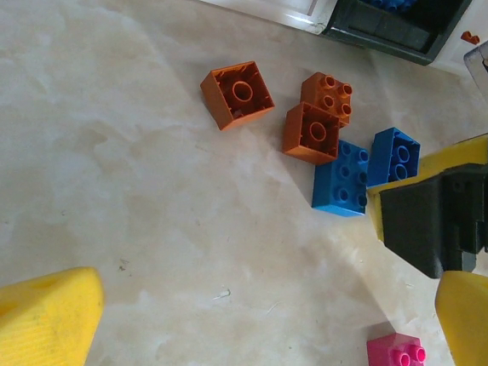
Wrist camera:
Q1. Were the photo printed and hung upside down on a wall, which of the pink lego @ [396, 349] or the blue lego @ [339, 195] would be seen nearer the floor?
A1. the blue lego

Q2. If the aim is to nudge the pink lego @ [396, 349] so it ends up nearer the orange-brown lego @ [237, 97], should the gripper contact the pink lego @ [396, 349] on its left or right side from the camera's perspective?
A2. right

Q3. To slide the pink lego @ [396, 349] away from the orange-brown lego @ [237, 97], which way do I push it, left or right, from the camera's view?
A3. right

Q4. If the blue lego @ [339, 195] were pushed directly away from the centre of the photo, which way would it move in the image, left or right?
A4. right

